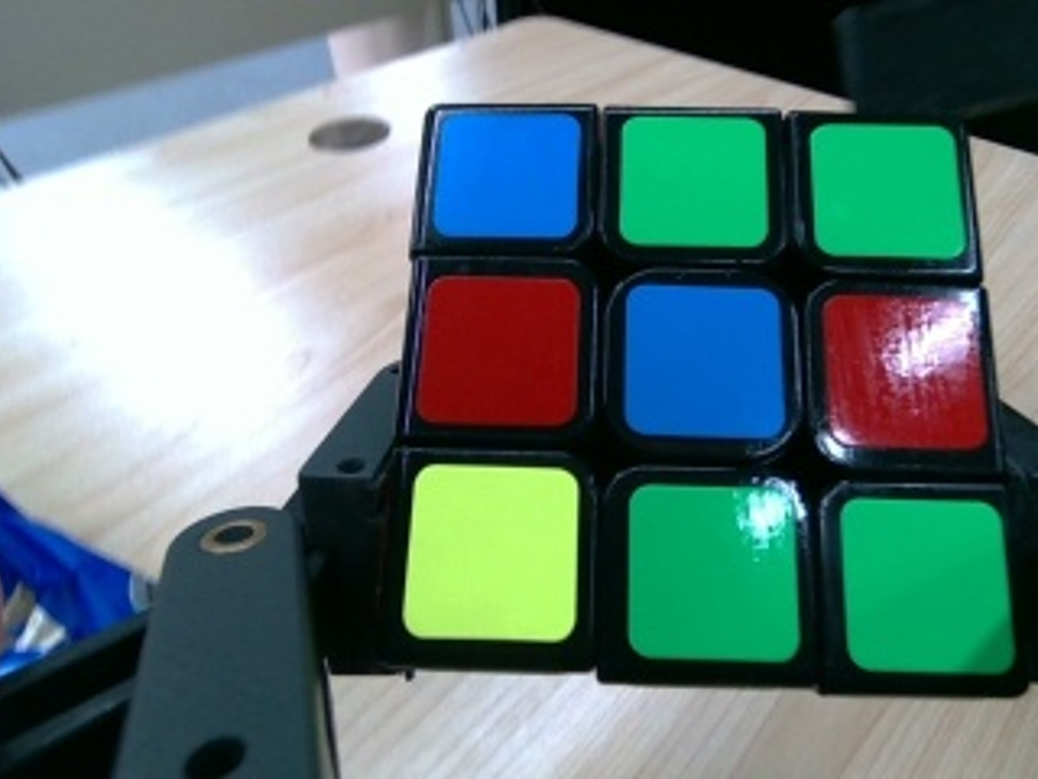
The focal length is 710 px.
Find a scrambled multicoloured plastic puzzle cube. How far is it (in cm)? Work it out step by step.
Location: (702, 482)
Opposite edges: (402, 384), (998, 408)
Apparent size = √((998 − 402)² + (408 − 384)²) = 596 px
True size ≈ 6.3 cm
Depth = focal length × true size ÷ apparent size = 710 × 6.3 ÷ 596 = 7.5 cm
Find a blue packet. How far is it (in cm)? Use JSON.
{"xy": [72, 592], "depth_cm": 17.2}
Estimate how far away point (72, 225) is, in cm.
35.5
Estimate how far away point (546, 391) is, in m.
0.074
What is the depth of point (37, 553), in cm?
17.6
